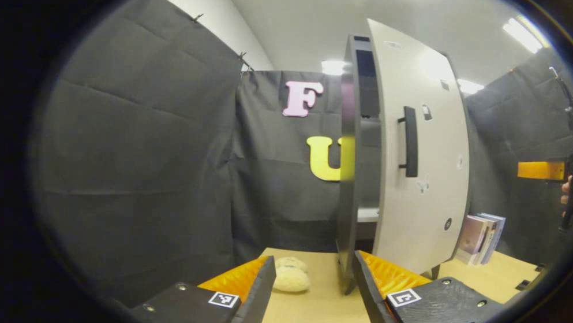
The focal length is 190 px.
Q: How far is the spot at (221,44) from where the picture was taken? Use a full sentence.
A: From where the picture was taken, the spot at (221,44) is about 98.1cm away.
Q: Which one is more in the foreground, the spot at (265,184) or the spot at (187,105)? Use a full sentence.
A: Looking at the spot at (265,184) and the spot at (187,105), what sits nearer the lens is the spot at (187,105).
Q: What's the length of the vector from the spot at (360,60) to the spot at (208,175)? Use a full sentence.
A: A straight line from the spot at (360,60) to the spot at (208,175) would be 96.2cm long.
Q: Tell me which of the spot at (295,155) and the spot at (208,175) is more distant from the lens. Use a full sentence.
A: Between the spot at (295,155) and the spot at (208,175), the more distant from the lens is the spot at (295,155).
